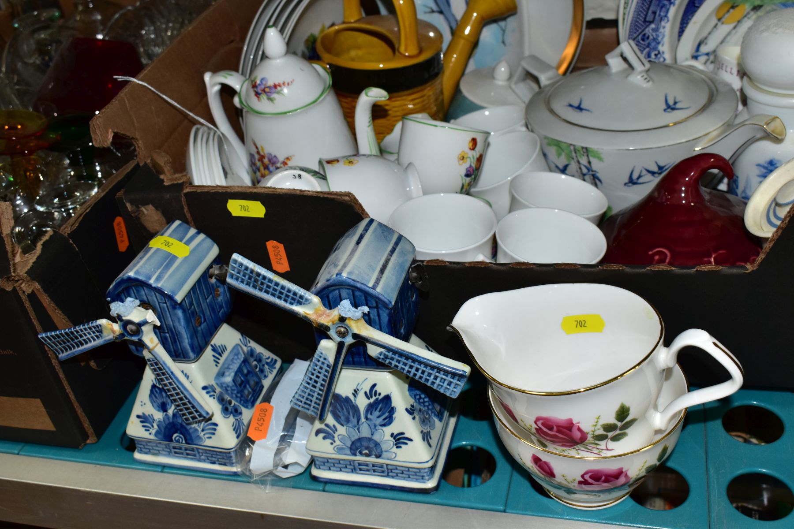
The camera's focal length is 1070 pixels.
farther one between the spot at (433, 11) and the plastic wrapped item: the spot at (433, 11)
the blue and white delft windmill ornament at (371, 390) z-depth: 0.562 meters
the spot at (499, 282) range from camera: 0.575 meters
